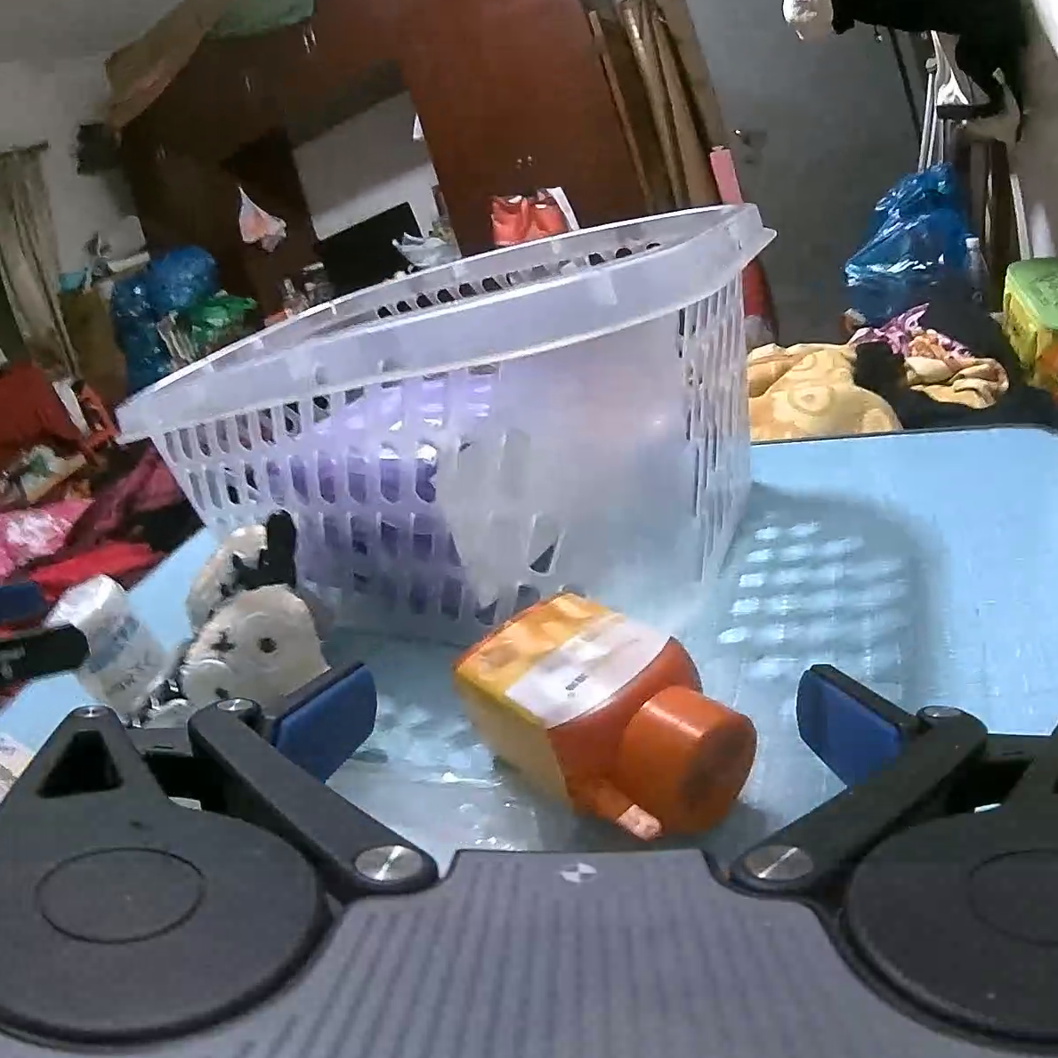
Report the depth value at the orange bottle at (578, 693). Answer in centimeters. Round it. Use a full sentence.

Relative to the camera, the orange bottle at (578, 693) sits at a depth of 15 cm.

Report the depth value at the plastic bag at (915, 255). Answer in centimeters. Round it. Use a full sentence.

Relative to the camera, the plastic bag at (915, 255) sits at a depth of 126 cm.

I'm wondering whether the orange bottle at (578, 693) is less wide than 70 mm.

yes

